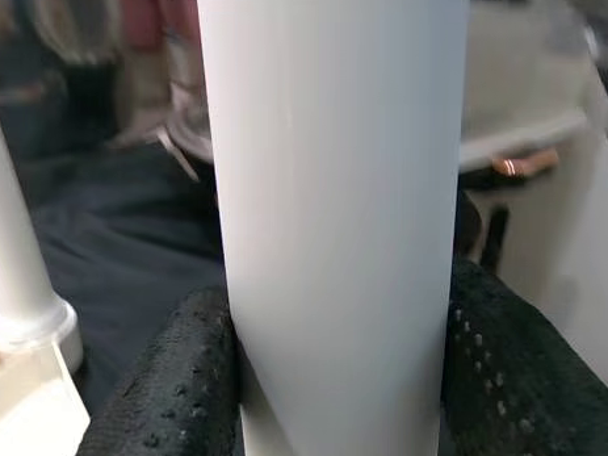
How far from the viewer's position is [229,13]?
68 mm

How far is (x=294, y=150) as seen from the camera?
69 millimetres

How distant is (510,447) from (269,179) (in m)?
0.045

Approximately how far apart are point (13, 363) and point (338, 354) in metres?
0.331

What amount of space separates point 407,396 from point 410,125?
40 millimetres

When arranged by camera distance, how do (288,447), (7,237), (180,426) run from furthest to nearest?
1. (7,237)
2. (288,447)
3. (180,426)

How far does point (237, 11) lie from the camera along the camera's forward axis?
0.221 feet

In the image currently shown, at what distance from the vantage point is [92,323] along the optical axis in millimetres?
405

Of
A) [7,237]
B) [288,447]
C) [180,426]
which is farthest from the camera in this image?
[7,237]

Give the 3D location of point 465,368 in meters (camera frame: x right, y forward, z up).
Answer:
(0.023, 0.076, -0.020)

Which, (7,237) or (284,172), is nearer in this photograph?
(284,172)

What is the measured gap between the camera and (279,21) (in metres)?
0.065

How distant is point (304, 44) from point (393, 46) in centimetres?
1.1

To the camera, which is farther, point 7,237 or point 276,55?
point 7,237

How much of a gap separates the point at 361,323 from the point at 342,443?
2.0 cm

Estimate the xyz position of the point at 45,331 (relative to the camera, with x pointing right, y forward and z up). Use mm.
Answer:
(-171, 345, -69)

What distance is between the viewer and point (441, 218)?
75mm

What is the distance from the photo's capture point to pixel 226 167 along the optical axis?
7.7 cm

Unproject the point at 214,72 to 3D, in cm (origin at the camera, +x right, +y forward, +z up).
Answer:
(-1.2, 7.4, 2.1)

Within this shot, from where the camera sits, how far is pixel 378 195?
0.069m

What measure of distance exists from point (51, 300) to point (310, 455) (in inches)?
12.71

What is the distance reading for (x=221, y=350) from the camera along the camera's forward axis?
0.076 m
